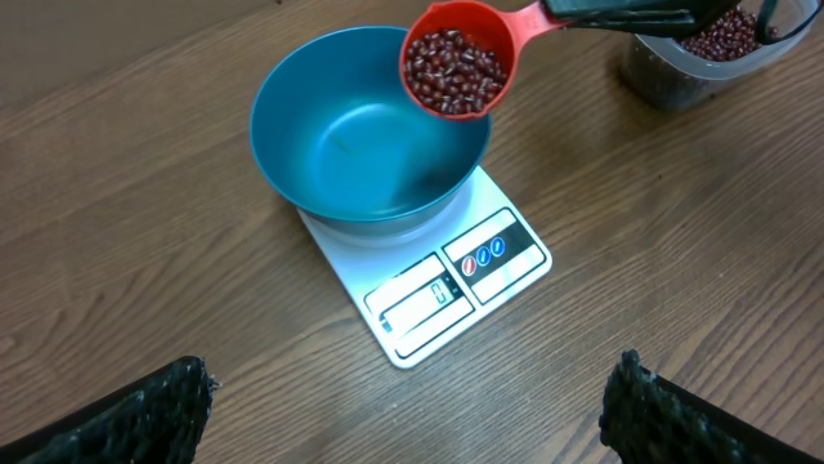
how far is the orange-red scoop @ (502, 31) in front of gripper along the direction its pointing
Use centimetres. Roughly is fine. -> 17 centimetres.
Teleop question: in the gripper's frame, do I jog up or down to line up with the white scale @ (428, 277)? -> Down.
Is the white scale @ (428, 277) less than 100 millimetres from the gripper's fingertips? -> No.
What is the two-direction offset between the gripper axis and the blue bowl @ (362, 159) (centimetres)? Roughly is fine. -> Left 4 centimetres; down 3 centimetres.
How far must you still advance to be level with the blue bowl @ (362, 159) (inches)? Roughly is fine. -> 11 inches.
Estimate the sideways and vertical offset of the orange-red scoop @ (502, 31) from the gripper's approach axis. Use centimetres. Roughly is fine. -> Right 5 centimetres; up 7 centimetres.
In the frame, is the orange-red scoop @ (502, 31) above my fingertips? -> Yes.
